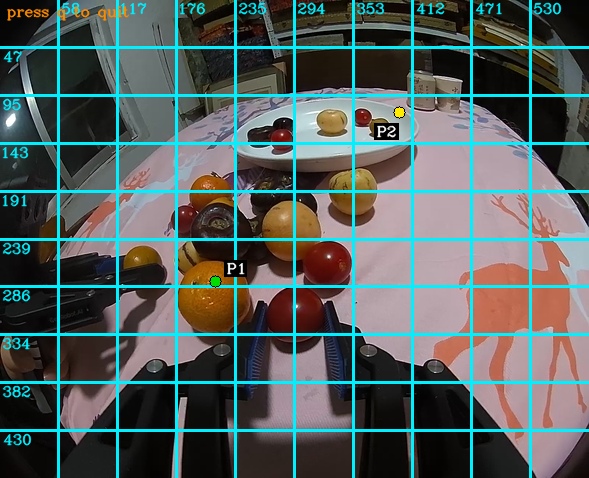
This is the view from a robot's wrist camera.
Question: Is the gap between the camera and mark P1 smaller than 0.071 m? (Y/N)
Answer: N.

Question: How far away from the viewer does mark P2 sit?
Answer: 0.270 m.

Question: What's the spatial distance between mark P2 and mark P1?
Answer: 0.338 m.

